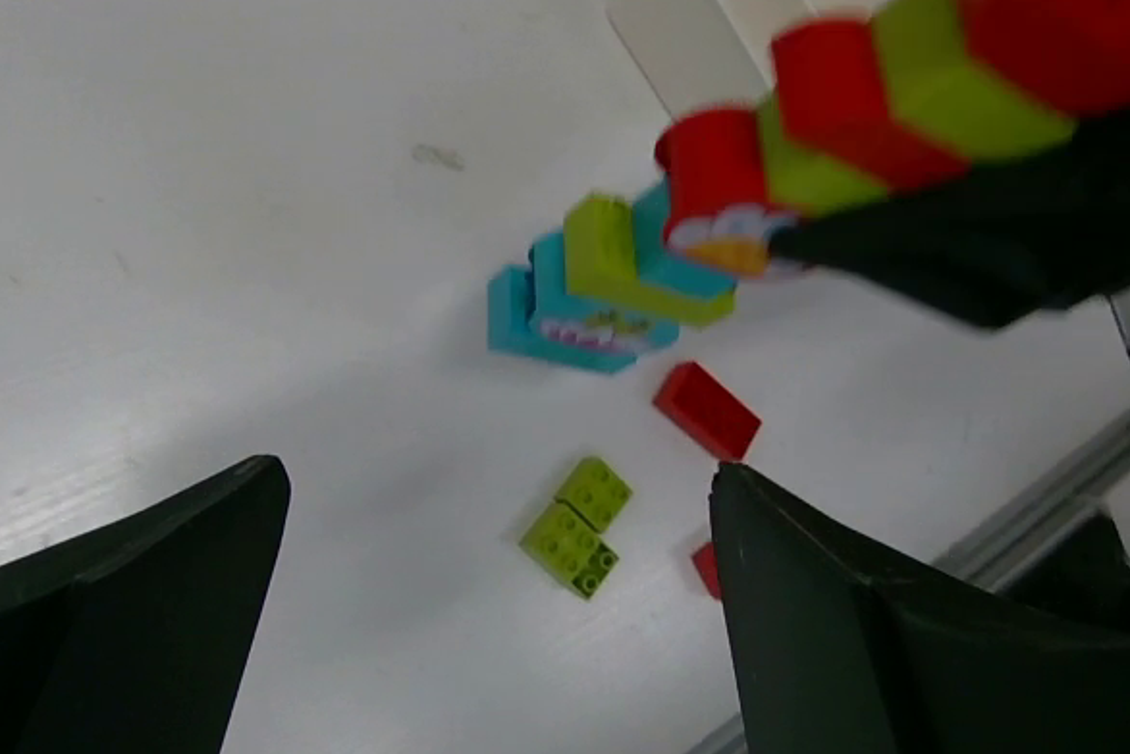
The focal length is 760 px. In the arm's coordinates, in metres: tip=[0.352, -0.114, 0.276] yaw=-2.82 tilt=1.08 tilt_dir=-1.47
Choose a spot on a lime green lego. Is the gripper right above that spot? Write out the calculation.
Lime green lego: pixel (955, 99)
Where the gripper would land: (315, 498)
Error right in the picture ≈ 0.103 m
Error up in the picture ≈ 0.088 m
Picture right, in the arm's axes = (cos(yaw), sin(yaw)) = (cos(-2.82), sin(-2.82)) = (-0.949, -0.316)
Picture up, in the arm's axes = (-sin(yaw), cos(yaw)) = (0.316, -0.949)
Move = error right * picture right + error up * picture up = 0.103 * (-0.949, -0.316) + 0.088 * (0.316, -0.949) = (-0.070, -0.116) m
New position = tip + move = (0.352, -0.114) + (-0.070, -0.116) = (0.282, -0.230) m
Length of the move = sqrt((-0.070)^2 + (-0.116)^2) = 0.135 m
Lined up (within 0.02 m)? 0.135 >= 0.02, so no
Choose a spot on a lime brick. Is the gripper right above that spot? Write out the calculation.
Lime brick: pixel (814, 184)
Where the gripper would land: (315, 498)
Error right in the picture ≈ 0.095 m
Error up in the picture ≈ 0.081 m
Picture right, in the arm's axes = (cos(yaw), sin(yaw)) = (cos(-2.82), sin(-2.82)) = (-0.949, -0.316)
Picture up, in the arm's axes = (-sin(yaw), cos(yaw)) = (0.316, -0.949)
Move = error right * picture right + error up * picture up = 0.095 * (-0.949, -0.316) + 0.081 * (0.316, -0.949) = (-0.065, -0.107) m
New position = tip + move = (0.352, -0.114) + (-0.065, -0.107) = (0.287, -0.221) m
Length of the move = sqrt((-0.065)^2 + (-0.107)^2) = 0.125 m
Lined up (within 0.02 m)? 0.125 >= 0.02, so no
